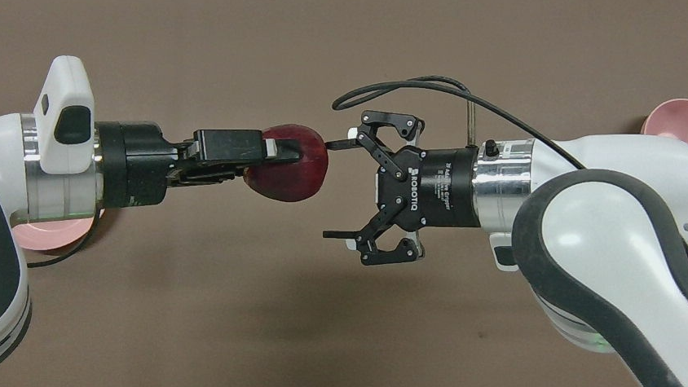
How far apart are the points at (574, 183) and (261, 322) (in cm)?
61.9
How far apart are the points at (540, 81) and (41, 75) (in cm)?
80.2
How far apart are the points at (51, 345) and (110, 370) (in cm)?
9.6
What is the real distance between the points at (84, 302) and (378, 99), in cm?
54.8
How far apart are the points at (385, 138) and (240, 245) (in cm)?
28.2
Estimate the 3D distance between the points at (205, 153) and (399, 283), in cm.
46.7
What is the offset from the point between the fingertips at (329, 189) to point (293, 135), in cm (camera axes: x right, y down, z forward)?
-3.2, -5.4, -3.7
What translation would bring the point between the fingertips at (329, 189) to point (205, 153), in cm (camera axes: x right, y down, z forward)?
-9.0, -3.2, -12.8
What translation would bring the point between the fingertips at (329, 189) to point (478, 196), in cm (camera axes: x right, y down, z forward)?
14.2, 0.5, -9.2
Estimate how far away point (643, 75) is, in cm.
90.3
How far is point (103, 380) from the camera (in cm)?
82.2
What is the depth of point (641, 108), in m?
0.89
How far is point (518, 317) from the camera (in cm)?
85.4
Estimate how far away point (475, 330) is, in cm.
85.3
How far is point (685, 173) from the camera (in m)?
0.43
